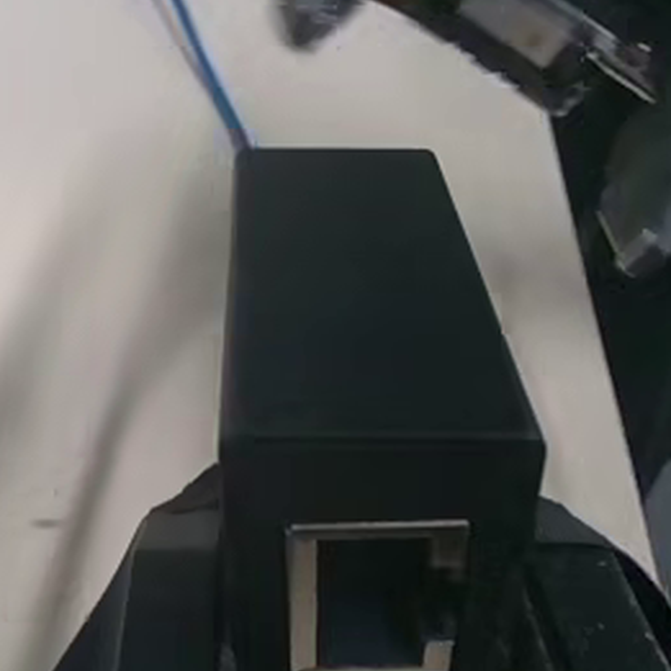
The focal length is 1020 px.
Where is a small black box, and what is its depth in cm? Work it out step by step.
Pixel: (384, 453)
Opposite edges: (227, 543), (525, 543)
Span in the image = 525 - 227 = 298 px
Real span ~ 2.1 cm
Depth = focal length * real span / span in the image = 1020 * 2.1 / 298 = 7.2 cm
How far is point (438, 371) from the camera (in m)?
0.074
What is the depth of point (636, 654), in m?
0.067
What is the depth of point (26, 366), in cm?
24.6
